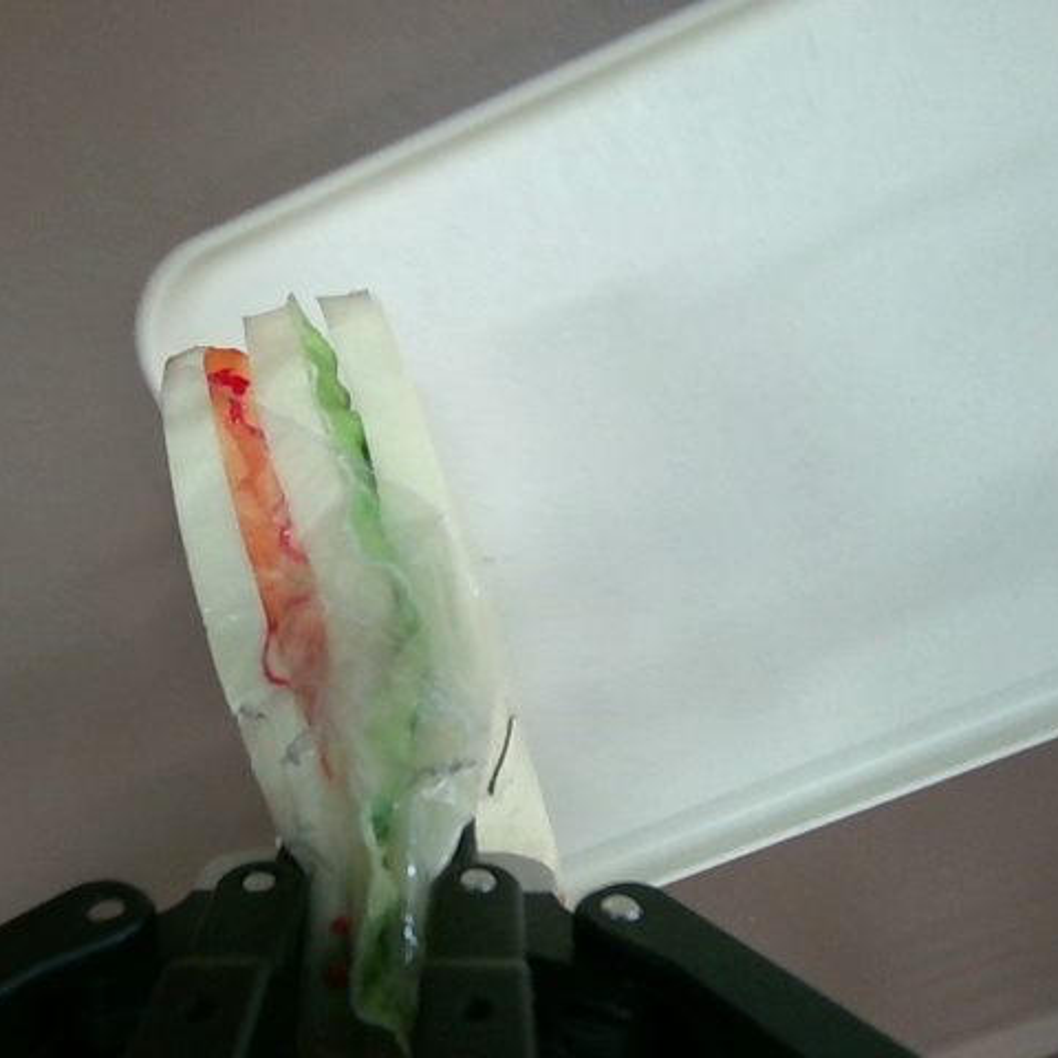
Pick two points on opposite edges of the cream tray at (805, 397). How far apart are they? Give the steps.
Physical size ≈ 27.1 cm
Opposite edges: (599, 51), (881, 800)
Size in the image = √((881 - 599)² + (800 - 51)²) = 800 px
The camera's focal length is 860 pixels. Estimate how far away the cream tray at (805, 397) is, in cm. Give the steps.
Distance from the camera = focal length × physical size / size in the image = 860 × 27.1 / 800 = 29.1 cm
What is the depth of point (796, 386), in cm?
28.3
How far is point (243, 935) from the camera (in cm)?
10.4
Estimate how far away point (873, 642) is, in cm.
29.9
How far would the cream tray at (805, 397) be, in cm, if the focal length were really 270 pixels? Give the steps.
Distance from the camera = focal length × physical size / size in the image = 270 × 27.1 / 800 = 9.1 cm
